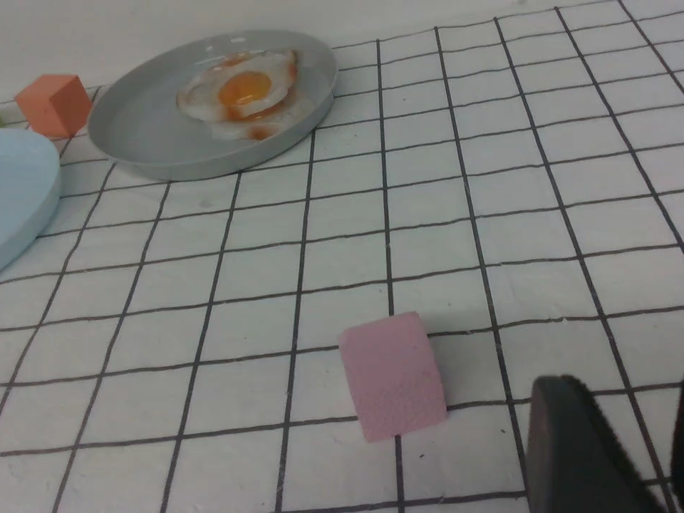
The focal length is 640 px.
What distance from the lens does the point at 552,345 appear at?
28.3 cm

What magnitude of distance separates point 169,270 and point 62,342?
67mm

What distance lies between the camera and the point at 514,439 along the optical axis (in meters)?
0.25

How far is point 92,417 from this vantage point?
0.31 metres

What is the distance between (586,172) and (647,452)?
0.584ft

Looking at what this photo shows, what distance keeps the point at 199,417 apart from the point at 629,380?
187mm

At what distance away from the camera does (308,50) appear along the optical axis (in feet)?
1.70

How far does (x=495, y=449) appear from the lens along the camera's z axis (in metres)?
0.25

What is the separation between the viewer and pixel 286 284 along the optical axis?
34.7 cm

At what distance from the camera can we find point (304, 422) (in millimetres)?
280

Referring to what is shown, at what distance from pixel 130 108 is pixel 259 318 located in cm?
26.4

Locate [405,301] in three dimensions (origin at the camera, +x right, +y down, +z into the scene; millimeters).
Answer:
(31, 22, 321)

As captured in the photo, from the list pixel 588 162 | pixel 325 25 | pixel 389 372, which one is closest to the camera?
pixel 389 372

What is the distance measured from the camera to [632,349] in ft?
0.90

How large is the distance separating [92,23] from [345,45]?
21.0cm

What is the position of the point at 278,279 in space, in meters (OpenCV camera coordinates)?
(-0.035, 0.013, 0.351)

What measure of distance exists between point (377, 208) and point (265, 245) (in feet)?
0.23

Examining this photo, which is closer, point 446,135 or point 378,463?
point 378,463

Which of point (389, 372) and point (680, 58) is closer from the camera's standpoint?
point (389, 372)

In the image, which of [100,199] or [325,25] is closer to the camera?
[100,199]

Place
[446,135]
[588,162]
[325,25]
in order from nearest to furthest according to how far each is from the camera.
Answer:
[588,162] → [446,135] → [325,25]

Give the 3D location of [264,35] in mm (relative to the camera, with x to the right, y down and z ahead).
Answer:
(-63, -182, 540)

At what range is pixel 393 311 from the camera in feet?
1.04
